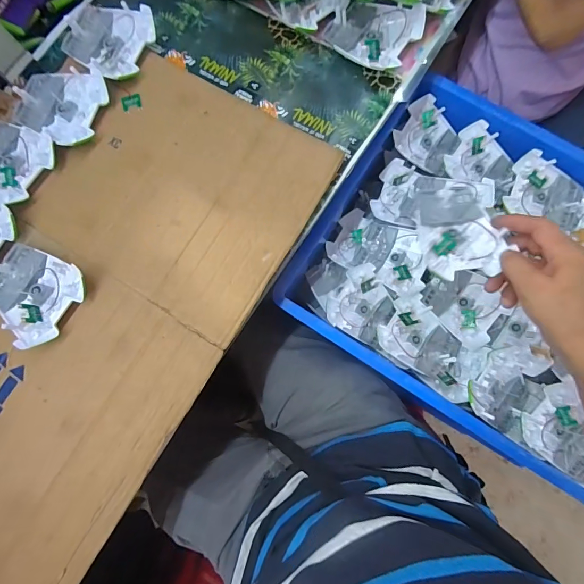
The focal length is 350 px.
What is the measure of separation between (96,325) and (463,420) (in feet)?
1.50

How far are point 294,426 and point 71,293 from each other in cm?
33.6

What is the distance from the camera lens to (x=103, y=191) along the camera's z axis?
16.54 inches

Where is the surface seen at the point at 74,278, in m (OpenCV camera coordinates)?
(-0.242, -0.015, 0.391)

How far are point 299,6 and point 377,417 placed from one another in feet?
1.83

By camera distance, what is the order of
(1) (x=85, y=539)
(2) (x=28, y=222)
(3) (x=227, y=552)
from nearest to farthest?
(1) (x=85, y=539) < (2) (x=28, y=222) < (3) (x=227, y=552)

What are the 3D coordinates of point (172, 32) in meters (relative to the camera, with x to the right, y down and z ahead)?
(-0.158, -0.345, 0.459)

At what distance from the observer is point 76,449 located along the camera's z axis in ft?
1.26

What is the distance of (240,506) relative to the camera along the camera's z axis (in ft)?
1.52

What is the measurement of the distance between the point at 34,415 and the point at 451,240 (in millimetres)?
492

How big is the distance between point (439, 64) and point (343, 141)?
35.6cm

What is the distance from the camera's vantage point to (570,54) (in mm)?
481

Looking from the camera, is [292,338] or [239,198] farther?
[292,338]

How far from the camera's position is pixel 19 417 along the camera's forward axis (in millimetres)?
385

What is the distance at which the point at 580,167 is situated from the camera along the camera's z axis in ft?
1.58

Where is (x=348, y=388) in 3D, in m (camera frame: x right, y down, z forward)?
(0.081, 0.137, 0.500)

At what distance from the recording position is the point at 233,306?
0.39 m

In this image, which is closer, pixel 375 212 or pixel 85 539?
pixel 85 539

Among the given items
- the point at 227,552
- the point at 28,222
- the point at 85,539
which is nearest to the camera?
the point at 85,539

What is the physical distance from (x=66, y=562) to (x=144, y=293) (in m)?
0.28

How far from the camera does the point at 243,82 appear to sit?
17.42 inches

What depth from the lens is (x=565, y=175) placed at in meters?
0.49

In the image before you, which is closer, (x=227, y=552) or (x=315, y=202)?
(x=315, y=202)
